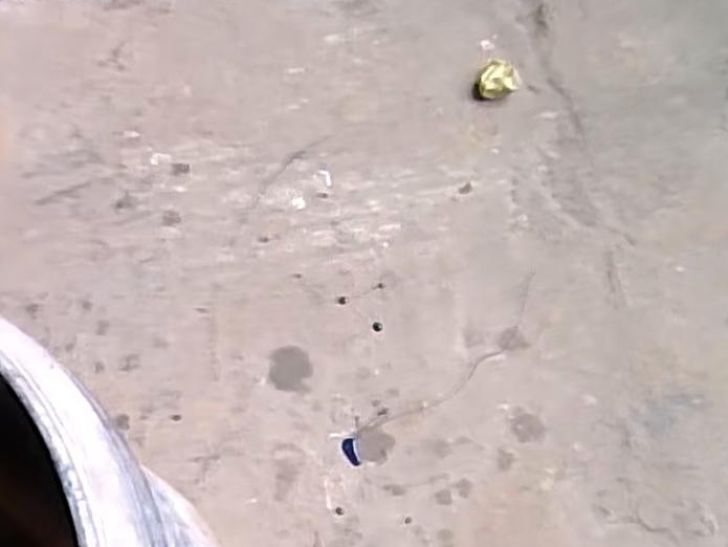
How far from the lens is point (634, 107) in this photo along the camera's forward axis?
726 mm

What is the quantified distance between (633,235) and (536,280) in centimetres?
10.1

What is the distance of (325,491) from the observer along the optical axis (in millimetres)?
590

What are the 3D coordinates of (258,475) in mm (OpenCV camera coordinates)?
(-83, 159, 597)

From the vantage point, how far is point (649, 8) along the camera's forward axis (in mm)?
767

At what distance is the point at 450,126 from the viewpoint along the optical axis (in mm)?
730

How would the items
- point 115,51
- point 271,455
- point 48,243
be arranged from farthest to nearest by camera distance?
point 115,51
point 48,243
point 271,455

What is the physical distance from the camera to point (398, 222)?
0.686 metres

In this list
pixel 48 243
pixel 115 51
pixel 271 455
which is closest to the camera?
pixel 271 455

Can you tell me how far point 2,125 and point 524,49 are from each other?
525 millimetres

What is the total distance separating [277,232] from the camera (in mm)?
684

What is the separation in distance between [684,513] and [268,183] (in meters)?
0.448

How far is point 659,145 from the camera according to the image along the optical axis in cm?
71.2

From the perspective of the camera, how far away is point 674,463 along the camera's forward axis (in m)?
0.595

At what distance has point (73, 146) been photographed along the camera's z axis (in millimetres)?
727

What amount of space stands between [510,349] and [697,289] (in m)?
0.172

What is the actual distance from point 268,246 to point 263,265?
19 mm

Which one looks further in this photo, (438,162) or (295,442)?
(438,162)

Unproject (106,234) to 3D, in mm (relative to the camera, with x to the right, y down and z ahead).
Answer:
(-234, -36, 689)

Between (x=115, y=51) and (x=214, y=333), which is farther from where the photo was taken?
(x=115, y=51)

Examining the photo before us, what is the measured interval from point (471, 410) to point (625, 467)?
0.419 ft

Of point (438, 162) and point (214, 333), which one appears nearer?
point (214, 333)

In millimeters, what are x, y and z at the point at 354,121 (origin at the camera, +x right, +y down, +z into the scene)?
(-9, -149, 736)
